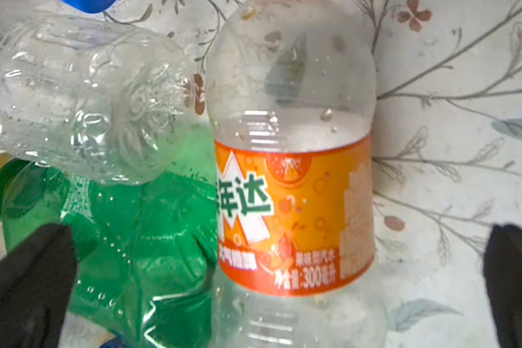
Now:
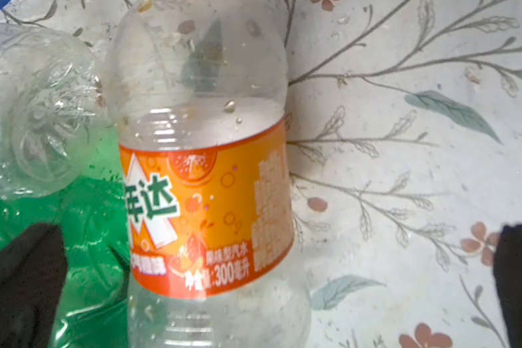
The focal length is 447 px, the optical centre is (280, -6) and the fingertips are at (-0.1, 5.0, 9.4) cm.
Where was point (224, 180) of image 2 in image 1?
[316, 185]
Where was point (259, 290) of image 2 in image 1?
[332, 301]
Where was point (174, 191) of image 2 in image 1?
[269, 191]
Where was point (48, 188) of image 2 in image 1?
[142, 177]
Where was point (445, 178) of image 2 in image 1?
out of view
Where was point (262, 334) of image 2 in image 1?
[334, 346]
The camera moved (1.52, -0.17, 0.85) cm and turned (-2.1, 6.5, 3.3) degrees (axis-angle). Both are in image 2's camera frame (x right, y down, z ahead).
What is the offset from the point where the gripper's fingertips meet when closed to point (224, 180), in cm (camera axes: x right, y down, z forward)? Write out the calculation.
In image 1: (316, 185)
Lens distortion: small
Without the rotation = (316, 185) rotated by (2.1, -6.5, -3.3) degrees = (275, 164)
Shift in x = 275 - 224 = 51 px
Pixels from centre = 275 - 280 = -5 px
Depth = (focal length * move right - pixels from centre * move ahead) / shift = (447 * 1.52 - (-5) * 0.85) / 51 = (679.44 - (-4.25)) / 51 = 683.69 / 51 = 13.4 cm
Right of the camera ~ -1.7 cm
Down from the camera ~ 5.2 cm
From the fingertips = (right, down, depth) - fingertips = (-1.7, 5.2, 13.4) - (-0.1, 5.0, 9.4) = (-1.6, 0.2, 4.0) cm
Is that point where the fingertips would close? no
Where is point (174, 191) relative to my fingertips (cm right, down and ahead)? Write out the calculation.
In image 1: (269, 191)
Lens distortion: small
Without the rotation = (269, 191) rotated by (2.1, -6.5, -3.3) degrees = (229, 175)
Shift in x = 229 - 174 = 55 px
Pixels from centre = 229 - 280 = -51 px
Depth = (focal length * move right - pixels from centre * move ahead) / shift = (447 * 1.52 - (-51) * 0.85) / 55 = (679.44 - (-43.35)) / 55 = 722.79 / 55 = 13.1 cm
Right of the camera ~ -3.1 cm
Down from the camera ~ 5.4 cm
From the fingertips = (right, down, depth) - fingertips = (-3.1, 5.4, 13.1) - (-0.1, 5.0, 9.4) = (-3.0, 0.4, 3.7) cm
Is that point where the fingertips would close? no
